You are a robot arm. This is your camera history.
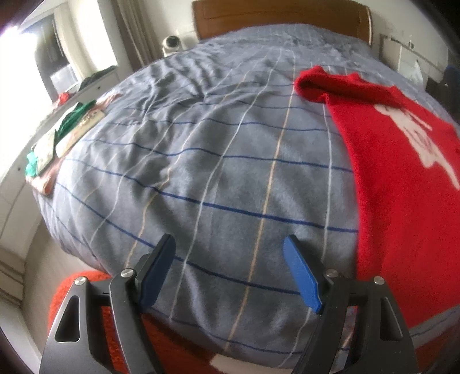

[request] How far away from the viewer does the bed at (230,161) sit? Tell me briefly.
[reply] Somewhere near 15.4 cm.
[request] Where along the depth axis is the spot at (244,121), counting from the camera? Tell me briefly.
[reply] Around 18.5 cm.
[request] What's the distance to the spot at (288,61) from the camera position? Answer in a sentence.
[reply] I'd estimate 38.0 cm.
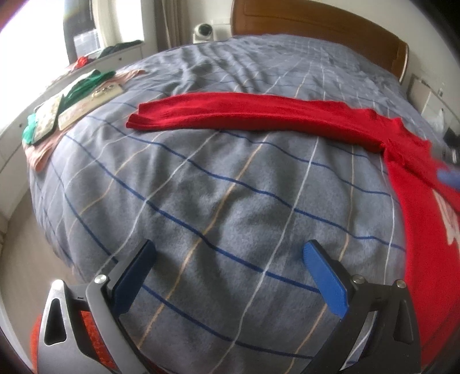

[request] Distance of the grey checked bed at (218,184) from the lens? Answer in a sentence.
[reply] Its depth is about 13.1 cm.
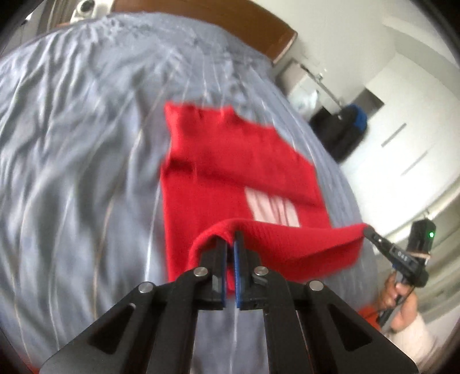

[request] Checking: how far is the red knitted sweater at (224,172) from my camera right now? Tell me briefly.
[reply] Roughly 25.0 cm.
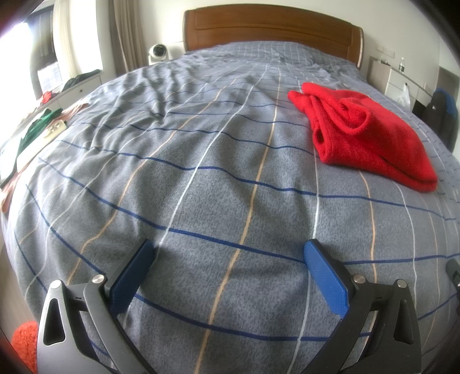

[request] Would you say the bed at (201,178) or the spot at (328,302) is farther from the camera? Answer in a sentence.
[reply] My answer is the bed at (201,178).
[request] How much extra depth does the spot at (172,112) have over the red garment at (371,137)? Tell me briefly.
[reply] About 10.0 cm further away.
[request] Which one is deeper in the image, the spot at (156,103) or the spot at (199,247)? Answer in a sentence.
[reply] That's the spot at (156,103).
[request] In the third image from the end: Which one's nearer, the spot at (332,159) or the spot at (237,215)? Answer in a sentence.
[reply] The spot at (237,215) is closest.
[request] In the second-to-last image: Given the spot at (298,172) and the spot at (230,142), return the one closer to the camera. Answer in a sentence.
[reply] The spot at (230,142) is closer to the camera.
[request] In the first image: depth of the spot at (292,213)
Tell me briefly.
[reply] Close to 11.9 cm.
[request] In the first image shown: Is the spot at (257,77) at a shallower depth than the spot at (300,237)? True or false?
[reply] False.
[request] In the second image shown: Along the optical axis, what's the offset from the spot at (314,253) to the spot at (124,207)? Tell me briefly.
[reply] Roughly 2.9 cm farther from the camera.
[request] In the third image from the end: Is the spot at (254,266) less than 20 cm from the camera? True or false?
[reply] True.
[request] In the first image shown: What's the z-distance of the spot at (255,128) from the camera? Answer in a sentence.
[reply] It's roughly 17.5 cm from the lens.
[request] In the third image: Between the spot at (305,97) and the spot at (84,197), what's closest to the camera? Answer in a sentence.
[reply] The spot at (84,197) is the nearer one.
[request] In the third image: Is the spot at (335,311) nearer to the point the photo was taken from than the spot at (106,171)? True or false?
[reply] True.
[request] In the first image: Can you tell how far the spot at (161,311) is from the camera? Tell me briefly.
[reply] Around 9.7 cm.
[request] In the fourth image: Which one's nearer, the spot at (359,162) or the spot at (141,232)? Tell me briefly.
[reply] Should be the spot at (141,232).
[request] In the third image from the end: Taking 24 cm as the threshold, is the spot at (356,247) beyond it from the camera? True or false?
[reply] False.
